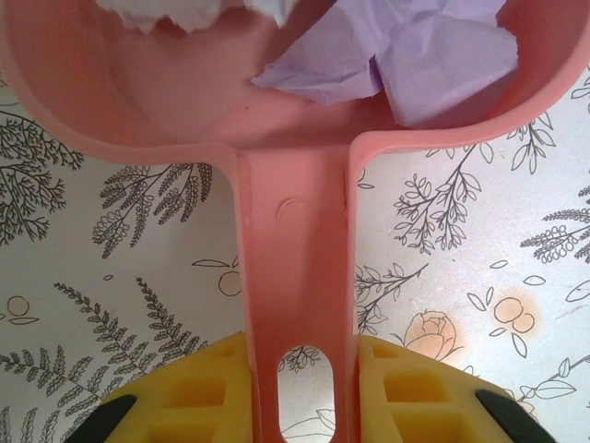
Q1. How far off is the surface at (24, 248) from whoever took this picture? A rough figure will do.
A1. roughly 118 millimeters

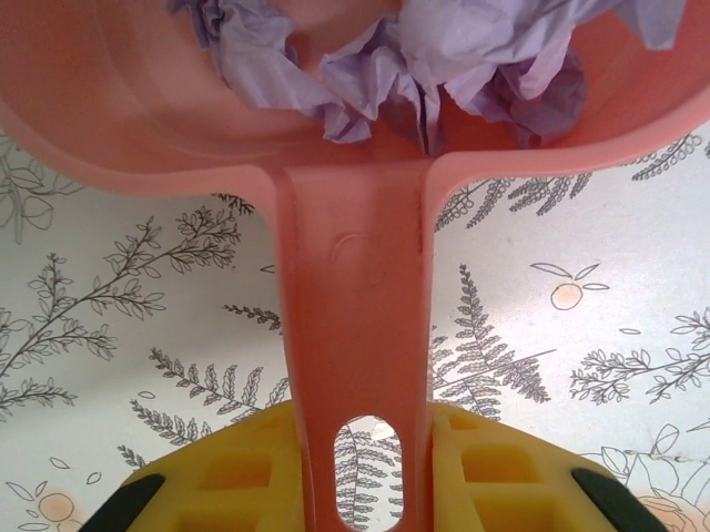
Q2. How far off is the surface at (72, 132) from whoever took this picture? A rough figure will do.
A2. roughly 80 millimeters

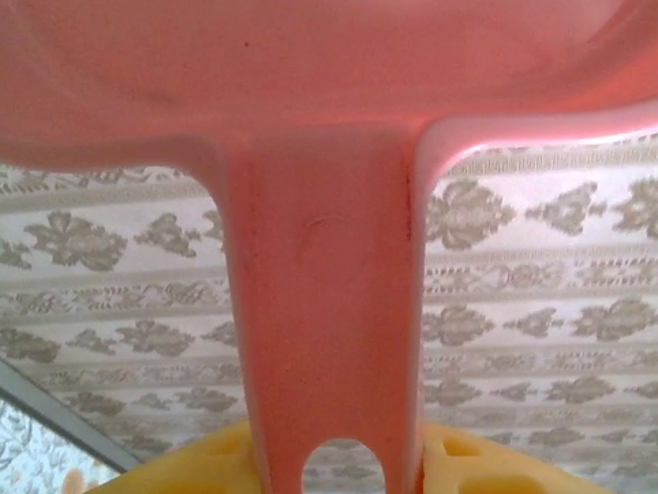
Q3. How far off is the surface at (449, 11) from whoever took this picture? A rough figure will do.
A3. roughly 89 millimeters

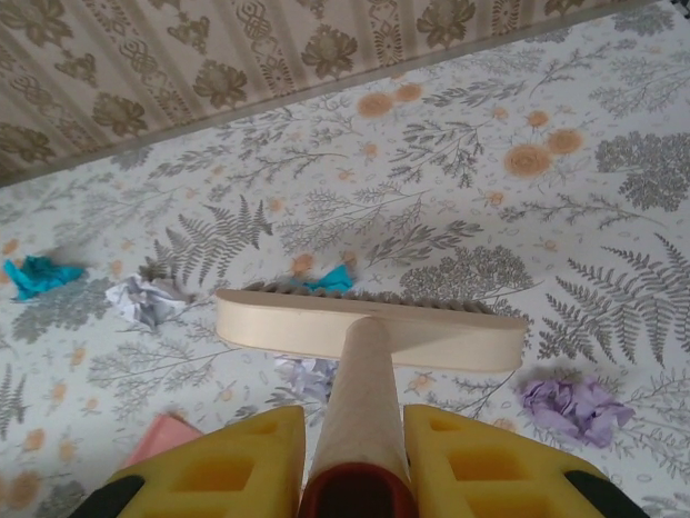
Q4. How far off is the surface at (509, 401) from whoever took this picture? A rough figure will do.
A4. roughly 316 millimeters

